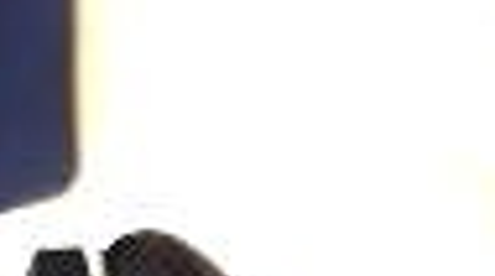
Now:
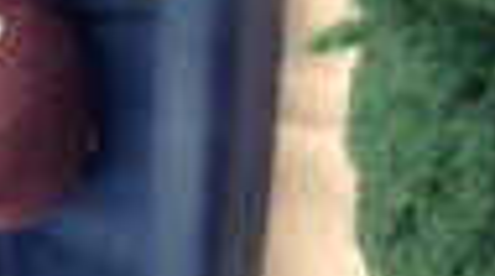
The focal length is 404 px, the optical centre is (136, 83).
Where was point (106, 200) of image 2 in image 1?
out of view
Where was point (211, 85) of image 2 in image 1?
out of view
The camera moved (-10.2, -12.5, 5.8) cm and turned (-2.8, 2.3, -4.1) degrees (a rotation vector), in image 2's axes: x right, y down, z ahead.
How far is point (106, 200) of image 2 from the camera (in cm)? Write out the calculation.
In image 1: out of view, so can't triangulate
Depth: about 22.2 cm
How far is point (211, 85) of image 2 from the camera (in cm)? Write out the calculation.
In image 1: out of view, so can't triangulate
Depth: about 9.5 cm
